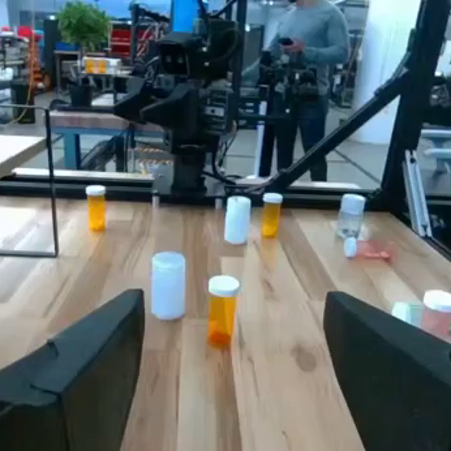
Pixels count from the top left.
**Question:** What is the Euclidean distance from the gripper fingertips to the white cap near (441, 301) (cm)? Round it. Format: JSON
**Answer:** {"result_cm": 31}

